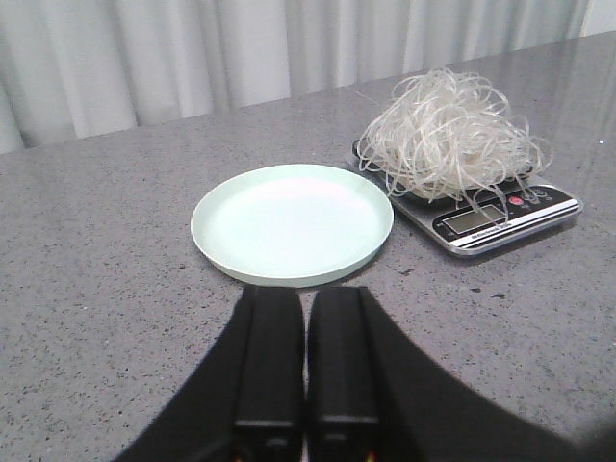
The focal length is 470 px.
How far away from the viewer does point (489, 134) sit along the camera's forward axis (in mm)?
405

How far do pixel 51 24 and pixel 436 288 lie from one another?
0.543 meters

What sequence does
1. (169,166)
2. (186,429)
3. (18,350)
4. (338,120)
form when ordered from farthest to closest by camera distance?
(338,120) > (169,166) > (18,350) > (186,429)

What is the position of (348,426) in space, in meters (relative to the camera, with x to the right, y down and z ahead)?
(0.006, 0.035, 0.076)

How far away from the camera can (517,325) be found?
0.336 m

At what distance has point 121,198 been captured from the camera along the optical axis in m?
0.514

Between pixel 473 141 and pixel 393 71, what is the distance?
1.584ft

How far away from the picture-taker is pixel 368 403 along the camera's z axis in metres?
0.079

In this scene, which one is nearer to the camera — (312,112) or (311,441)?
(311,441)

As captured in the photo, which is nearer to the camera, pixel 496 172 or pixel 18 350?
pixel 18 350

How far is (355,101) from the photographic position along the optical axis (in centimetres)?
72.3

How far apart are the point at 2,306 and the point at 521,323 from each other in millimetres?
397

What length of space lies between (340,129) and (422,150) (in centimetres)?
23.7

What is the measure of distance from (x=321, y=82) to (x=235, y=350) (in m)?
0.756

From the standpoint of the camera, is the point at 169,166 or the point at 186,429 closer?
the point at 186,429

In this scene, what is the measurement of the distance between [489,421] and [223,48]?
731mm

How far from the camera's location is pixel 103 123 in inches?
26.34

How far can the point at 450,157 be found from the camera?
40.4 centimetres

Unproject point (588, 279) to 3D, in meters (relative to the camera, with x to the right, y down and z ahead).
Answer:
(0.218, 0.055, 0.371)

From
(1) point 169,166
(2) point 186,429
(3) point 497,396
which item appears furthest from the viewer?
(1) point 169,166

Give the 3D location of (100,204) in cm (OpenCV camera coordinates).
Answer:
(-22.2, -0.5, 50.6)

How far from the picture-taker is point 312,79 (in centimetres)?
79.9

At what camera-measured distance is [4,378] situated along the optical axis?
0.320 meters
